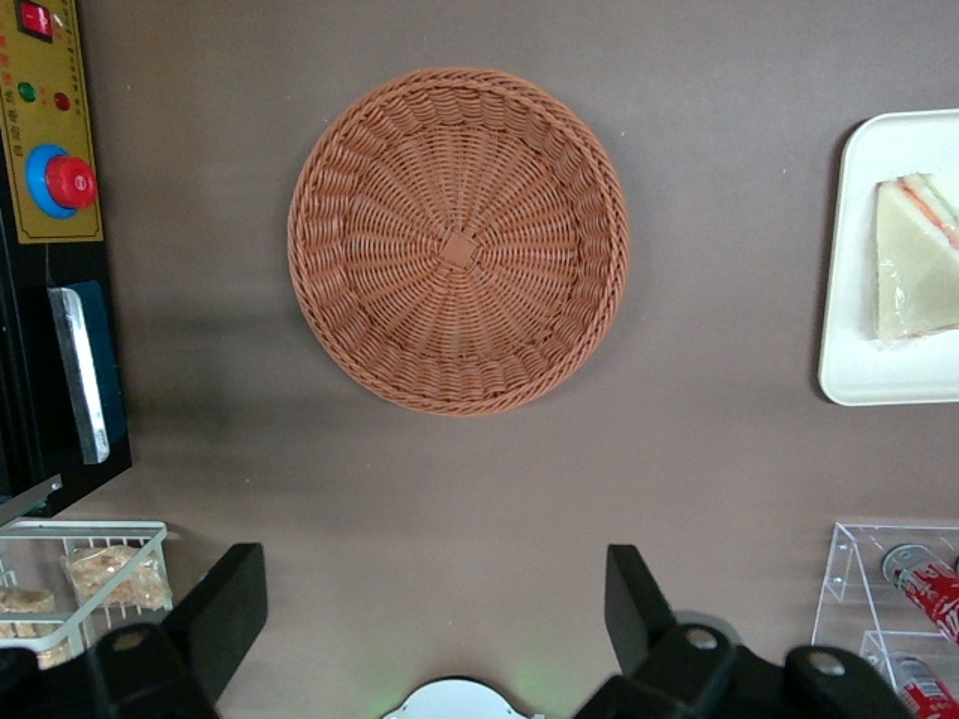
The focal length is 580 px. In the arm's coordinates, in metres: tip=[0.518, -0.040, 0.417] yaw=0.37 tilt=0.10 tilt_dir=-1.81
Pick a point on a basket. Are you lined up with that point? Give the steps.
Basket: pixel (457, 241)
Where the gripper would land: (492, 317)
Offset right in the picture: about -0.031 m
Offset up in the picture: about 0.071 m
Picture right, in the arm's axes = (cos(yaw), sin(yaw)) = (cos(0.37), sin(0.37)) = (0.932, 0.362)
Picture up, in the arm's axes = (-sin(yaw), cos(yaw)) = (-0.362, 0.932)
Move = offset right * picture right + offset up * picture up = -0.031 * (0.932, 0.362) + 0.071 * (-0.362, 0.932) = (-0.055, 0.055) m
New position = tip + move = (0.518, -0.040) + (-0.055, 0.055) = (0.463, 0.015) m
Distance to move = sqrt((-0.055)^2 + 0.055^2) = 0.078 m
Lined up (within 0.02 m)? 0.078 >= 0.02, so no
